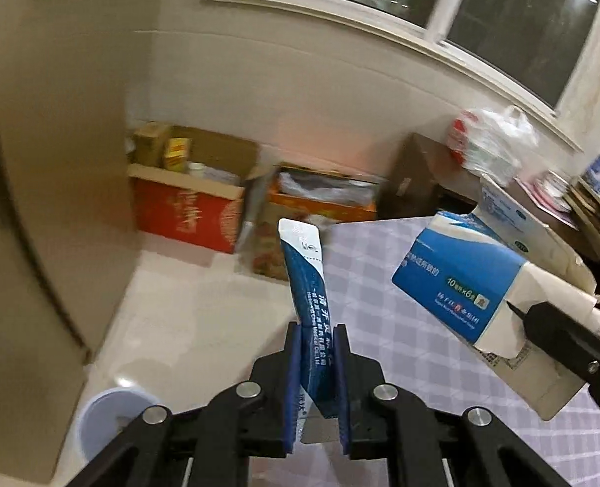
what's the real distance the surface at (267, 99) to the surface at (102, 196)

25.5 inches.

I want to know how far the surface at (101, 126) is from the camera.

23.6 inches.

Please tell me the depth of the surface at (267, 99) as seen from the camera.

39.9 inches.

